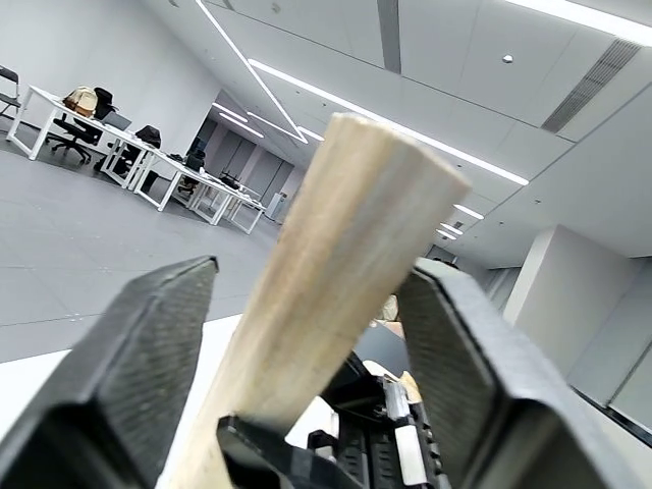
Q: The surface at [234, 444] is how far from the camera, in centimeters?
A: It's about 9.2 cm away.
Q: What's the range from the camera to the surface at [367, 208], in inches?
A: Looks like 2.9 in.
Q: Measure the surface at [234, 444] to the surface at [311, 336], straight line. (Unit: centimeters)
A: It comes to 4.2 cm.
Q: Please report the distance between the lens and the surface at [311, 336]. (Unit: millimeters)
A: The depth is 83 mm.
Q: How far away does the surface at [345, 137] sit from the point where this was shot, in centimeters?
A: Estimated at 7.7 cm.
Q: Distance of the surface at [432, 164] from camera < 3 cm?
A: No.
